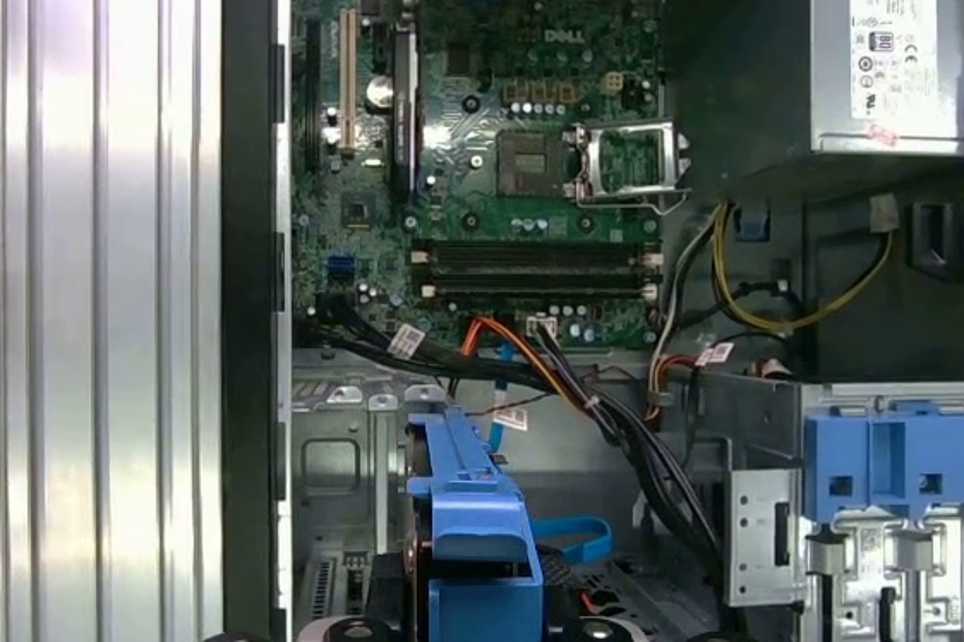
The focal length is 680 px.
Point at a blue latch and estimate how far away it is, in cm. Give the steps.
Pixel: (903, 460)
Edge pixels: (886, 412), (891, 511)
Size in pixels = √((891 - 886)² + (511 - 412)²) = 99 px
Actual size ≈ 4.5 cm
Depth = focal length × actual size / size in pixels = 680 × 4.5 / 99 = 30.9 cm
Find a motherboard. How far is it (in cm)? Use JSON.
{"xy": [450, 205], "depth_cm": 43.5}
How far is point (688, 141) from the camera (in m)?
0.42
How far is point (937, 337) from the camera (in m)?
0.34
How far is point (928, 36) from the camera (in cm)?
31.0
